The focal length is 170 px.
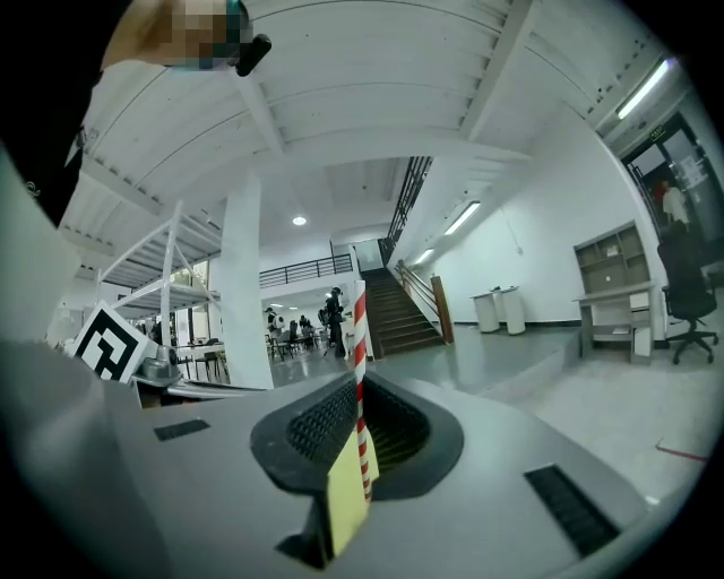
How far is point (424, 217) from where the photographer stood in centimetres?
312.8

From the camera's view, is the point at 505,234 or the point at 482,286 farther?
the point at 482,286

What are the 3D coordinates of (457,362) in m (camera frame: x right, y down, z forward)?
(1.262, 0.960, 1.937)

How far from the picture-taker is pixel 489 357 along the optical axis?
1.747 metres

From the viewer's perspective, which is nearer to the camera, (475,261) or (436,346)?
(436,346)

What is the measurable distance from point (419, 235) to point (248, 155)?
12.067 ft

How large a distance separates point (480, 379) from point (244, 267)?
2.381m

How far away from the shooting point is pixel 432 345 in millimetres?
3043

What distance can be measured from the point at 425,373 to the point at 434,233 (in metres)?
3.472

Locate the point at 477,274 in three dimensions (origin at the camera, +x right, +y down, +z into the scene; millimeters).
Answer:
(2651, -315, 3396)

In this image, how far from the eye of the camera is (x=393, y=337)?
3.371 meters

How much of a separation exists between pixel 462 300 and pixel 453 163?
134.41 inches

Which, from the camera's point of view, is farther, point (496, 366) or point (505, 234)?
point (505, 234)

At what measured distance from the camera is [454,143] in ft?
4.583

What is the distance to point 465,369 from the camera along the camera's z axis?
167.8cm

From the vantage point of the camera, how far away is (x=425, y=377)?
178.8cm

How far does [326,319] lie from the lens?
3.971 m

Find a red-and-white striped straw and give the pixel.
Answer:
(361,373)
